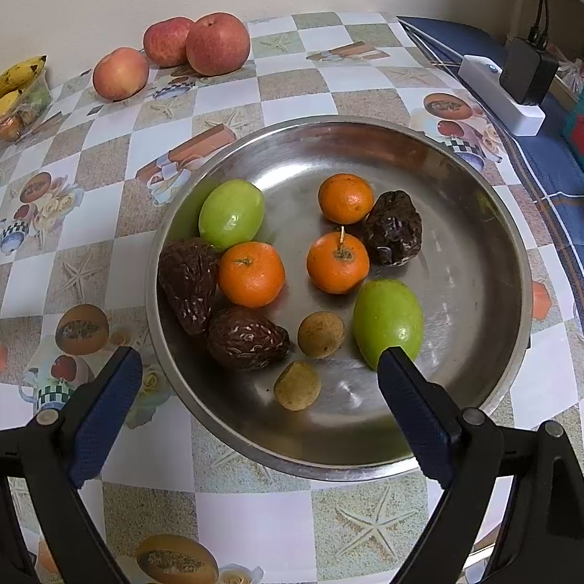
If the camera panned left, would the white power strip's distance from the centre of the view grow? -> Yes.
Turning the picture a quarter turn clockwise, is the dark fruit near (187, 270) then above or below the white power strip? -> Above.
